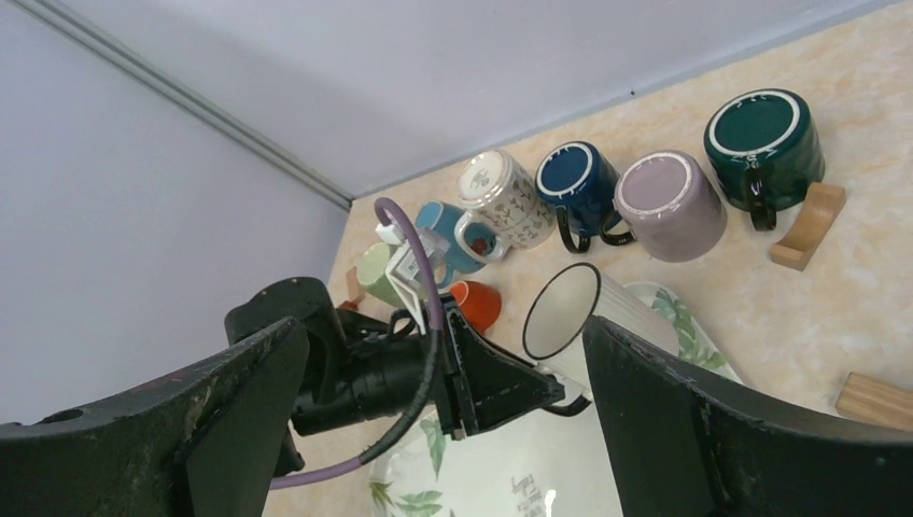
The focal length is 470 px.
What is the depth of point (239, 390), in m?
0.101
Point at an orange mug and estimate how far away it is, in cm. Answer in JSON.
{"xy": [477, 296], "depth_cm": 59.8}
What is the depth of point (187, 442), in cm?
8.2
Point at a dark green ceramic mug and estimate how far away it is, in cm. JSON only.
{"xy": [762, 144], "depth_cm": 39.6}
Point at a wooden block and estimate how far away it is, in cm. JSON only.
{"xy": [826, 199], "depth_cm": 40.5}
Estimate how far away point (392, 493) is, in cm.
59.4
